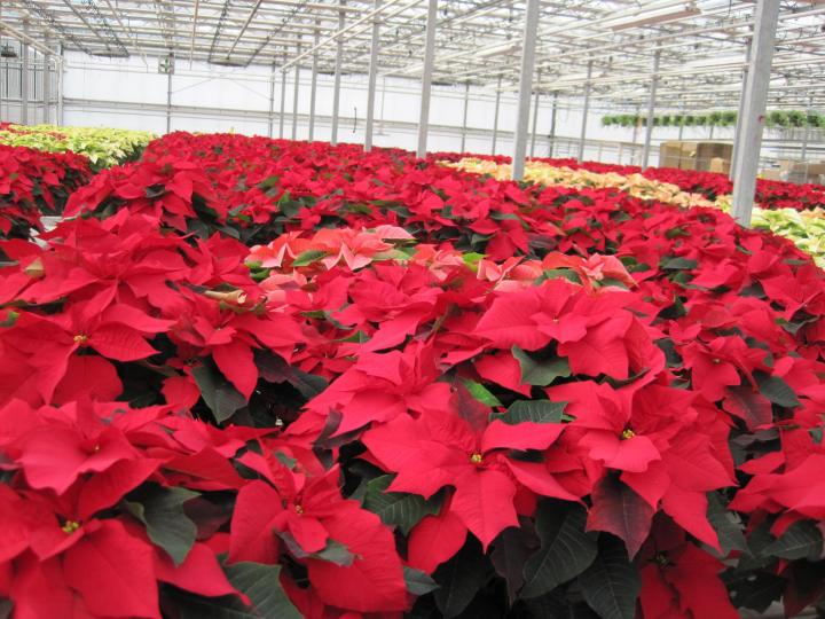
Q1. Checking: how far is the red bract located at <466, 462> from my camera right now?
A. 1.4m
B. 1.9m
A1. A. 1.4m

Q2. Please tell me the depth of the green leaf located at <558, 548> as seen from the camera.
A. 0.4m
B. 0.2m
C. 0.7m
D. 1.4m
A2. D. 1.4m

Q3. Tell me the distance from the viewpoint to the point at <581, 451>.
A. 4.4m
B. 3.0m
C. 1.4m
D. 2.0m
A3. C. 1.4m

